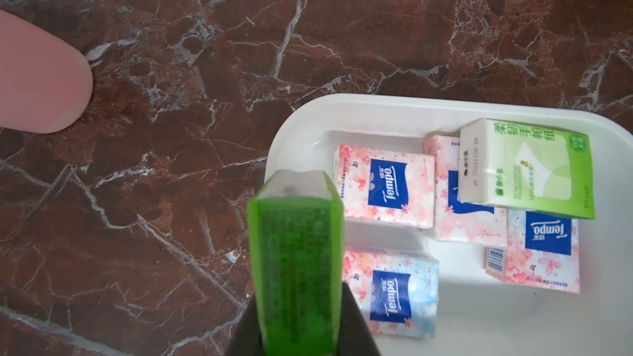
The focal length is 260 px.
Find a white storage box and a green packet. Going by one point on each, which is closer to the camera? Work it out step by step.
White storage box: pixel (513, 332), depth ≈ 19.7 cm
Green packet: pixel (524, 165), depth ≈ 16.6 cm
Comparison: 16.6 < 19.7
Closer to the camera: green packet
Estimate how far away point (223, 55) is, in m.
0.246
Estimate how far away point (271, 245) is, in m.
0.066
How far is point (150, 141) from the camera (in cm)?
23.8
